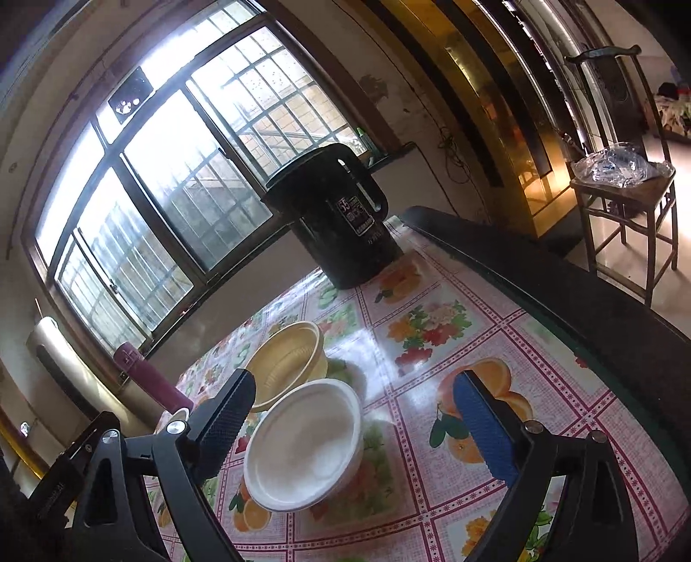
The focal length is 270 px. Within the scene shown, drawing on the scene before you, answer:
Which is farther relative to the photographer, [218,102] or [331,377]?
[218,102]

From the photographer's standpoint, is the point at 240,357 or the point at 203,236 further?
the point at 203,236

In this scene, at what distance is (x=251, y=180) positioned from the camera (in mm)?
1204

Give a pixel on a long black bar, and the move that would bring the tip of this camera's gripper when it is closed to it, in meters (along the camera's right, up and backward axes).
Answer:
(562,281), offset (0.193, 0.052, -0.062)

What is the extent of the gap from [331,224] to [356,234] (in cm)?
4.7

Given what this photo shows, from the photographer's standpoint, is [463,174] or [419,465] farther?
[463,174]

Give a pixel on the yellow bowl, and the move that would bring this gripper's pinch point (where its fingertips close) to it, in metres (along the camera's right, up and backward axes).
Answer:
(287, 363), offset (-0.097, -0.060, -0.246)

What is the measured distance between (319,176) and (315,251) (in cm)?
13.9

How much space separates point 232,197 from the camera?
1357 millimetres

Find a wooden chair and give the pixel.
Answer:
(626, 195)

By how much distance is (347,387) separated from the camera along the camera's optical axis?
0.698ft

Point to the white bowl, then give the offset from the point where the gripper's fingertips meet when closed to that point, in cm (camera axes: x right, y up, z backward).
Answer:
(302, 445), offset (-5.1, -11.2, -10.6)

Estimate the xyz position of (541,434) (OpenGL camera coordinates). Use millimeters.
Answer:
(59, -43, -60)

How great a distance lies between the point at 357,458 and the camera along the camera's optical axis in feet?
0.538

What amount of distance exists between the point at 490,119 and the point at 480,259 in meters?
0.994

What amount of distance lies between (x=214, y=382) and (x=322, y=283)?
34.8 centimetres

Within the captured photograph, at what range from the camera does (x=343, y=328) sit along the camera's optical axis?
1.261 ft

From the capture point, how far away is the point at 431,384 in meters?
0.217

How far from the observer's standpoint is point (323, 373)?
305mm

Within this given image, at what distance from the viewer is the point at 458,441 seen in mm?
159

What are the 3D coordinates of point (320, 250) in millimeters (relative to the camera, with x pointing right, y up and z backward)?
(-57, 83, -466)
